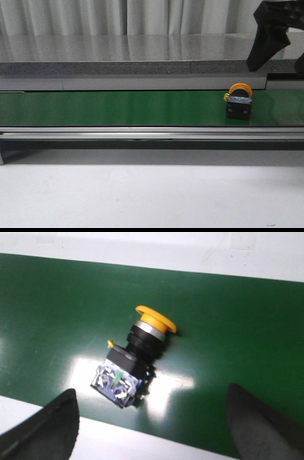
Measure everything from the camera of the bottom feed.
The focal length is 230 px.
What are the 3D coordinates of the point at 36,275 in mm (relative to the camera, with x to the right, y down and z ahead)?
(-122, -70, 252)

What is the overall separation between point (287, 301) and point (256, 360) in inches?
2.31

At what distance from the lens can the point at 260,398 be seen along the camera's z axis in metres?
0.19

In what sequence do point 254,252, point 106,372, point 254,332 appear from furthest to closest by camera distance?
point 254,252, point 254,332, point 106,372

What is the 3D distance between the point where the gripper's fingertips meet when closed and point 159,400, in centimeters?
8.8

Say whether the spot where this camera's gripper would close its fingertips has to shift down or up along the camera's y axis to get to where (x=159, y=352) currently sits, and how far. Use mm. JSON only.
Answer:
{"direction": "up", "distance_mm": 22}

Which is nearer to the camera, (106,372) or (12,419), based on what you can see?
(106,372)

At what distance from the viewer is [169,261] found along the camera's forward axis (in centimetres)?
23.5

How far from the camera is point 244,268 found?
0.723 feet

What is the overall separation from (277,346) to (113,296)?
154 mm

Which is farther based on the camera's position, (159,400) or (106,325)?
(106,325)

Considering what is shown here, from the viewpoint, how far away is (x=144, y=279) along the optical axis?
0.756ft

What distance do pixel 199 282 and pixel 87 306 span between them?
112 millimetres

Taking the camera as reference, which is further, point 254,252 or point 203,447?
point 254,252

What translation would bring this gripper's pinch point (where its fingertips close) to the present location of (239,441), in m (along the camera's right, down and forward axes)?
(0.033, 0.008, -0.022)

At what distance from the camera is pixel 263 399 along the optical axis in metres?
0.19

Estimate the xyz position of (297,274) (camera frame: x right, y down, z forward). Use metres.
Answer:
(0.131, -0.059, 0.210)

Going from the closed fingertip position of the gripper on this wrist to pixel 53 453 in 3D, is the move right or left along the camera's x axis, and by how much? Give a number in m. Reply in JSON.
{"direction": "left", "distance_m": 0.036}

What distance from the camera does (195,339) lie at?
8.20 inches

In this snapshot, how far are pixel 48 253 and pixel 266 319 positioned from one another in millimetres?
232

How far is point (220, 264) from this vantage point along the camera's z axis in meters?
0.23

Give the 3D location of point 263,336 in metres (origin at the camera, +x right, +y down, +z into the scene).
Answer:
(0.096, -0.004, 0.199)

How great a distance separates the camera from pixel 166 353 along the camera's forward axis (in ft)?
0.69

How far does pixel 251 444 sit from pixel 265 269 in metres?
0.18

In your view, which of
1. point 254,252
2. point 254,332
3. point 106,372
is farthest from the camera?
point 254,252

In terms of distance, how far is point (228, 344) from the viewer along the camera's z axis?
0.20m

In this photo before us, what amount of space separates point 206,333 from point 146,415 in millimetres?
88
